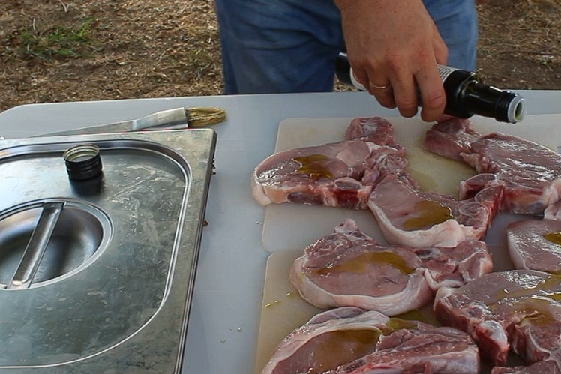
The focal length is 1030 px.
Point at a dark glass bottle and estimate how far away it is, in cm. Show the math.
Pixel: (458, 93)
Endpoints: (335, 66), (523, 108)
Size in the image = sqrt((523 - 335)^2 + (108 - 66)^2) = 193 px
Actual size ≈ 21.6 cm
Depth = focal length * actual size / size in the image = 1030 * 21.6 / 193 = 115.3 cm
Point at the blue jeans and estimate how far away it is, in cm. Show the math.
Pixel: (309, 31)
Endpoints: (221, 34), (475, 25)
Size in the image = sqrt((475 - 221)^2 + (34 - 25)^2) = 254 px
Actual size ≈ 34.2 cm
Depth = focal length * actual size / size in the image = 1030 * 34.2 / 254 = 138.7 cm
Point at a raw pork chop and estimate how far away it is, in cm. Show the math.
Pixel: (381, 272)
Endpoints: (289, 273), (490, 269)
Size in the image = sqrt((490 - 289)^2 + (273 - 269)^2) = 201 px
Actual size ≈ 20.3 cm
Depth = focal length * actual size / size in the image = 1030 * 20.3 / 201 = 104.0 cm
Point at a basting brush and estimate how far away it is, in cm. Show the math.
Pixel: (156, 122)
Endpoints: (39, 136), (225, 113)
Size in the image = sqrt((225 - 39)^2 + (136 - 113)^2) = 187 px
Actual size ≈ 22.6 cm
Depth = focal length * actual size / size in the image = 1030 * 22.6 / 187 = 124.5 cm
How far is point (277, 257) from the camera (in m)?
1.08
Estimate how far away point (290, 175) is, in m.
1.16
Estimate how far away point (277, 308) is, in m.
1.02
